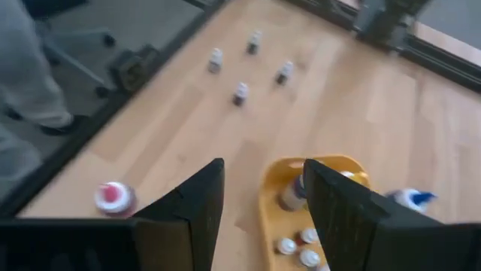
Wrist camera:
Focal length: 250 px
Estimate the gripper-frame move that brings the fingertips to the bottle at (x=293, y=200). (in centimeters) Say it as you would aloud.
six centimetres right, then fourteen centimetres down, then seventeen centimetres forward

